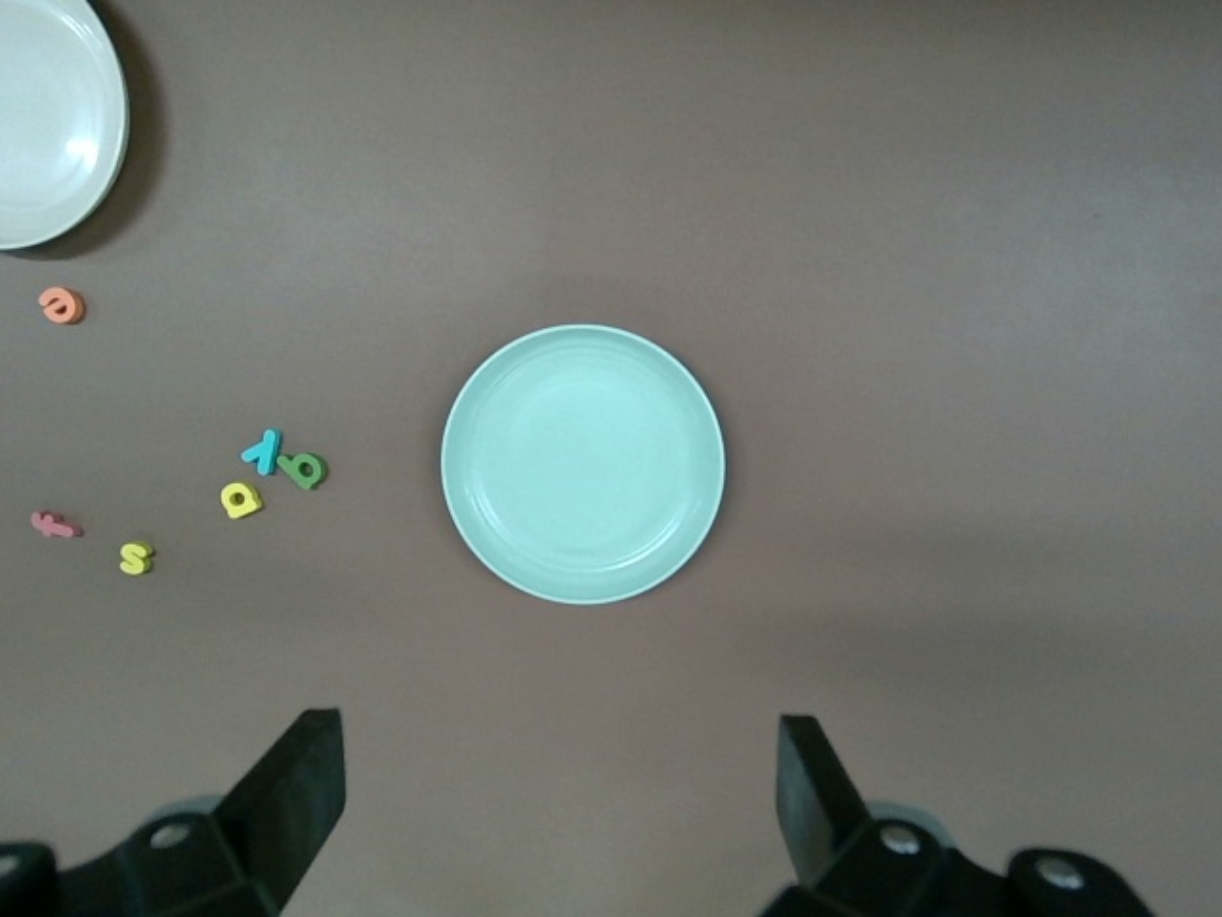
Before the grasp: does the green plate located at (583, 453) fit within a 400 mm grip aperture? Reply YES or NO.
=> YES
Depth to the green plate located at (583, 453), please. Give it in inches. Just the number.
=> 21.1
